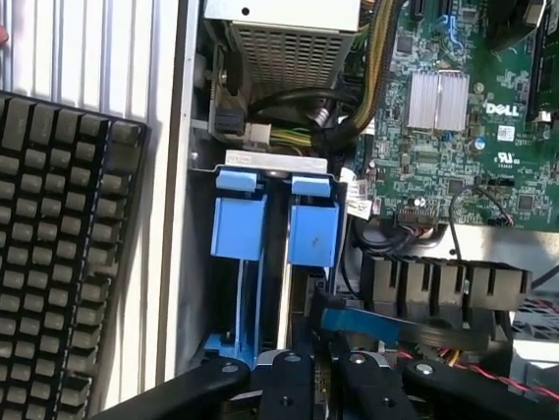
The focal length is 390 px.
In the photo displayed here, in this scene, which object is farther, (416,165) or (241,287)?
(416,165)

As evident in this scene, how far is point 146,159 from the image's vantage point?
1.075 ft

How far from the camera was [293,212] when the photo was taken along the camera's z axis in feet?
0.560

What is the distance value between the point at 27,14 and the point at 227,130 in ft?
0.856

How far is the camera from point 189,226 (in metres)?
0.166

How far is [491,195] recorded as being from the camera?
0.967 ft

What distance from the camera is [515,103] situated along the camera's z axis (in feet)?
0.985

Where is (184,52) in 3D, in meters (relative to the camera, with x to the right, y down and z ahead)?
(-0.038, -0.062, 0.153)

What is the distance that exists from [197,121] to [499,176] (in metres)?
0.250

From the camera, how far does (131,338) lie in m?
0.340

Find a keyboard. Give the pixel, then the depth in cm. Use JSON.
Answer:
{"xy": [43, 267], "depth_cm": 30.5}

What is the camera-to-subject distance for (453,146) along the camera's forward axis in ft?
0.995

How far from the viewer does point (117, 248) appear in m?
0.310

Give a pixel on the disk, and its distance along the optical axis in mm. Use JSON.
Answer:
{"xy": [312, 233], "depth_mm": 171}

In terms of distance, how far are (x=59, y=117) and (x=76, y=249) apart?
3.97 inches

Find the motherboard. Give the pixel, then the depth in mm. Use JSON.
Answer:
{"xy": [484, 119], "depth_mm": 302}

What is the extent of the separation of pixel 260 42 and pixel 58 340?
0.901 ft

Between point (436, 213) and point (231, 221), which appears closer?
point (231, 221)

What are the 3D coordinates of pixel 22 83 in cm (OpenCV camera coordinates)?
(-21.6, -10.7, 32.6)
